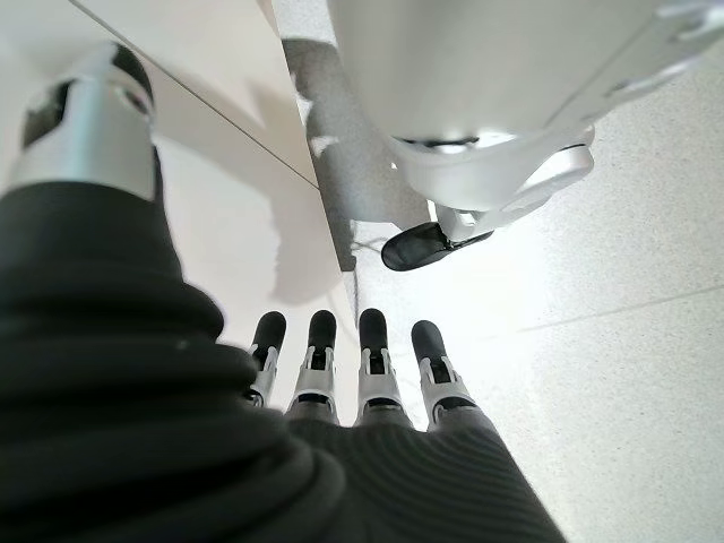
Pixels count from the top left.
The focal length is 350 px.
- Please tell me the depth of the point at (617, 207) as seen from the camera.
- 0.553 m
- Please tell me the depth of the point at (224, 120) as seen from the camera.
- 0.289 m
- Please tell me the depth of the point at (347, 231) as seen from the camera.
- 0.614 m
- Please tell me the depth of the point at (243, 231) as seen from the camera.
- 0.266 m
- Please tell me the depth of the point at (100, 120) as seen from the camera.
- 0.073 m
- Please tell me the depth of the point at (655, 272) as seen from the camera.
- 0.541 m
